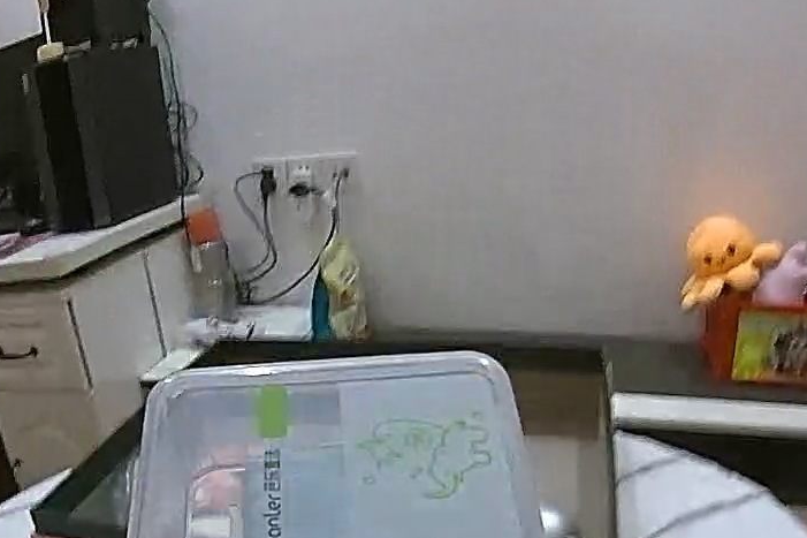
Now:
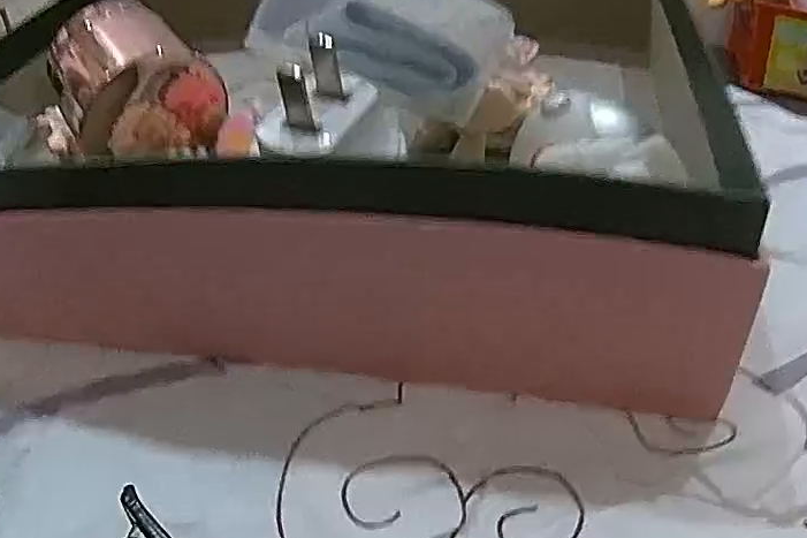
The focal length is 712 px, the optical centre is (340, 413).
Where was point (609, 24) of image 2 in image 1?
[571, 408]
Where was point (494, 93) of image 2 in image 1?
hidden
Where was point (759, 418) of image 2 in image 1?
out of view
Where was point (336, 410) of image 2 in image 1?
out of view
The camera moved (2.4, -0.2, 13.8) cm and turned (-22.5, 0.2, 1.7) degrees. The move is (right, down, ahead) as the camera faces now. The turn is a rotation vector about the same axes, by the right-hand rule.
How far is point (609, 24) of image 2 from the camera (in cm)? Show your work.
In image 1: (571, 408)
Lens distortion: too large to triangulate
Estimated depth ≈ 26.7 cm
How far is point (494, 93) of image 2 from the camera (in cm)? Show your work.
In image 1: hidden, so can't triangulate
Estimated depth ≈ 17.2 cm
